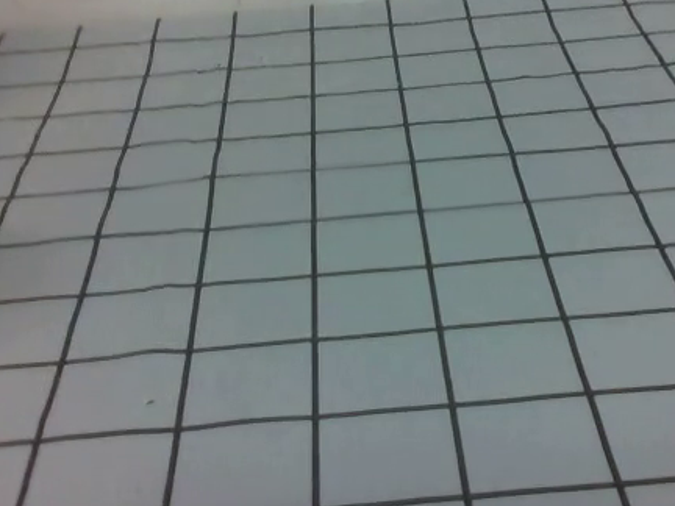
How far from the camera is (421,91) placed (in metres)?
0.494

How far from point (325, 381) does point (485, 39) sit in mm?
276

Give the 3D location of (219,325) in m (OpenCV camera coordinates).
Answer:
(-0.045, 0.028, 0.363)

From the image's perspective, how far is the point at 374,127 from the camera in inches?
18.50

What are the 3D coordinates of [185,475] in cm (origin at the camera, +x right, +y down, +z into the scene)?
(-4.9, 7.2, 30.8)

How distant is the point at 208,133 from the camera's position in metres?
0.473

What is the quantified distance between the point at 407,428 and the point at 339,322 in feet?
0.193

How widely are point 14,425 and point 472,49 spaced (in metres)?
0.323

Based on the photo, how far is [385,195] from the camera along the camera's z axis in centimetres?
42.4

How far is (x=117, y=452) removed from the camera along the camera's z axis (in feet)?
1.040

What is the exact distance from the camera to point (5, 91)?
0.516 meters

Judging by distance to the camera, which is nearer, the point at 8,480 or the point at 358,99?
the point at 8,480

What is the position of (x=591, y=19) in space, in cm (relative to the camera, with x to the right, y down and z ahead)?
(14.8, -13.6, 54.8)

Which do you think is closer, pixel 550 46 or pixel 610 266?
pixel 610 266

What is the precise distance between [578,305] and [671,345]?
37 millimetres

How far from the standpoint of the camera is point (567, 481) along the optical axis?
0.970 ft

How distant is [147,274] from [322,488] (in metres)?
0.133

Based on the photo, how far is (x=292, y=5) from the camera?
0.579m

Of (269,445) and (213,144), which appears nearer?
(269,445)

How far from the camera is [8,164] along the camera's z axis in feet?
1.505

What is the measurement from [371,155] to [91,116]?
149mm
